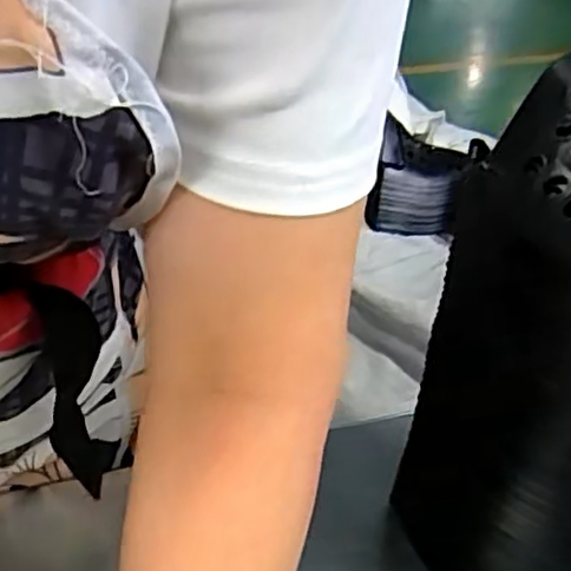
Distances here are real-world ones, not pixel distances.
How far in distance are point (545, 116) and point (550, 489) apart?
0.582 feet

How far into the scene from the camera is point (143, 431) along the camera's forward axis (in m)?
0.263

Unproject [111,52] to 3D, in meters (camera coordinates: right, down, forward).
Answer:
(-0.041, -0.054, 0.180)

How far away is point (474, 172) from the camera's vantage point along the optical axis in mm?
380

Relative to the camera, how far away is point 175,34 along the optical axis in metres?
0.207

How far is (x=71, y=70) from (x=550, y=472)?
29.6 cm

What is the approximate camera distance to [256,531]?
0.232m

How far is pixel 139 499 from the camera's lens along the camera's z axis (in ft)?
0.831

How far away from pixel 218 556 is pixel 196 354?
0.219 ft

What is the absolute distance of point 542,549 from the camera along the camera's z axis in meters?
0.379

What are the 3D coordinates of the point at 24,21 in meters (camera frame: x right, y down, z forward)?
(-0.059, -0.058, 0.171)

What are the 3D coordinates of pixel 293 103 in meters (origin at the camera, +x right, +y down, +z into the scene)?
(0.002, -0.048, 0.208)

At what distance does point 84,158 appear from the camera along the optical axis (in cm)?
19.4

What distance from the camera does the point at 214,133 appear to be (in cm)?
21.4

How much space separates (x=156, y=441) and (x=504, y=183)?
8.28 inches

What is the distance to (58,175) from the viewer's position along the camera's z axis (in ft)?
0.657
